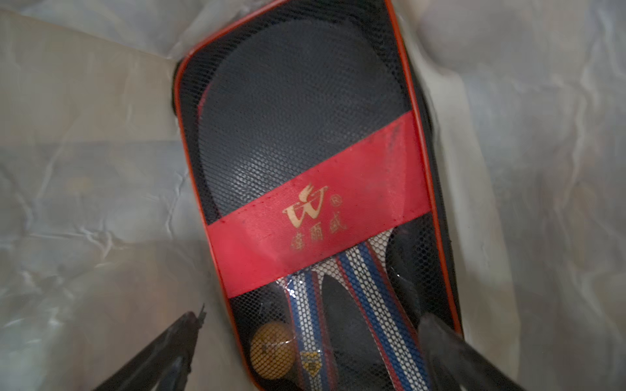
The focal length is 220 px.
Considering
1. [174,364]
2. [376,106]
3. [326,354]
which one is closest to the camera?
[174,364]

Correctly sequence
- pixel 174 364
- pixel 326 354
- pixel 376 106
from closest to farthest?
pixel 174 364 → pixel 376 106 → pixel 326 354

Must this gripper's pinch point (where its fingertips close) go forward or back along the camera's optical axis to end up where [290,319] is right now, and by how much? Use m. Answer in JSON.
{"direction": "forward", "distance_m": 0.075}

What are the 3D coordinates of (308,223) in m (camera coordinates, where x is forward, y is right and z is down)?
(0.143, 0.002, 0.016)

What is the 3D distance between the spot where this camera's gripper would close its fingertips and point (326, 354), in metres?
0.098

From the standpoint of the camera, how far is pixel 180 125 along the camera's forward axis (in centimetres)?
16.0

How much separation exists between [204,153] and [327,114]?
8.9 centimetres

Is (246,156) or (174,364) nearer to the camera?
(174,364)

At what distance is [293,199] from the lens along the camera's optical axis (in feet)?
0.462

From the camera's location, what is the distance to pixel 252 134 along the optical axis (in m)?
0.143

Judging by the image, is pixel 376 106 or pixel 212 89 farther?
pixel 212 89

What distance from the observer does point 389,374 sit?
161mm

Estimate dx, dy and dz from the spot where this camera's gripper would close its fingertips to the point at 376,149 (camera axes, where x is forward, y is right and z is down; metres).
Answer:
(0.034, 0.041, -0.076)

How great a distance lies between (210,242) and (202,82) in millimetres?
107

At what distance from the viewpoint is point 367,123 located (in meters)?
0.127

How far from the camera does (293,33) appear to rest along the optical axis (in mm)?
132

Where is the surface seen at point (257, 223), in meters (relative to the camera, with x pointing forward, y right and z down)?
(0.149, -0.032, 0.016)

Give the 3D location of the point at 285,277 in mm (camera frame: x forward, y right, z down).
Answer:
(158, -14, 54)

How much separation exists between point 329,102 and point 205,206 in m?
0.108

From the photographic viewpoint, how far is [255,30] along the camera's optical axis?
13.7cm

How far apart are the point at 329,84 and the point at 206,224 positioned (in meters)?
0.123

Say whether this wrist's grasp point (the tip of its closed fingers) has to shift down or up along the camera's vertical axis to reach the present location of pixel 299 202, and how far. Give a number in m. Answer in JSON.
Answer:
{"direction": "up", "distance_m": 0.047}

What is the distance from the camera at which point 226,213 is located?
15.4 cm

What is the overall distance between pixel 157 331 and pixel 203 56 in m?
0.183

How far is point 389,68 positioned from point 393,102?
1.7 cm

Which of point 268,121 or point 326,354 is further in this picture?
point 326,354

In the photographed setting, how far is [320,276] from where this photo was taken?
156mm
